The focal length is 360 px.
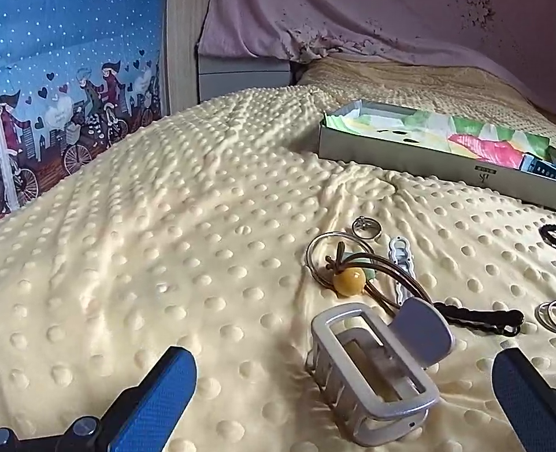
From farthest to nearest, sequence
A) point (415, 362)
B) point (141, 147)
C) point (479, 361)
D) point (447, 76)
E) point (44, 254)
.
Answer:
1. point (447, 76)
2. point (141, 147)
3. point (44, 254)
4. point (479, 361)
5. point (415, 362)

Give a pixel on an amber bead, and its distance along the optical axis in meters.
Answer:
[350, 280], 0.190 meters

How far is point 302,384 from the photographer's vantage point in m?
0.147

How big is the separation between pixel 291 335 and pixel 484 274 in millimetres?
135

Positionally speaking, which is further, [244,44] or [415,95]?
[244,44]

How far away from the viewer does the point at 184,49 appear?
135.6 centimetres

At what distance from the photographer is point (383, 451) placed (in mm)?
116

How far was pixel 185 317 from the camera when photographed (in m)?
0.171

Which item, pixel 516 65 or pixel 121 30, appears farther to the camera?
pixel 516 65

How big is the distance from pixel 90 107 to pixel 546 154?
3.427ft

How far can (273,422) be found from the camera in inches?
5.16

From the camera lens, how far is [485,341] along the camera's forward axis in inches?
6.53

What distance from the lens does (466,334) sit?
0.173 m

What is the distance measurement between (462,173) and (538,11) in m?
1.756

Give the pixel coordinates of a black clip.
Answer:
[482, 320]

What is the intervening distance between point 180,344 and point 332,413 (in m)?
0.075

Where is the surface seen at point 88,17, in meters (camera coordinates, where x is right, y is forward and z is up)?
(-0.537, 0.740, 0.556)

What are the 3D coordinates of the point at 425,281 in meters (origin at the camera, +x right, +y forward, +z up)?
(0.091, 0.206, -0.034)

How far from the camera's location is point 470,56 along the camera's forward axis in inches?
46.11

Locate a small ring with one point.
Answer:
(366,225)
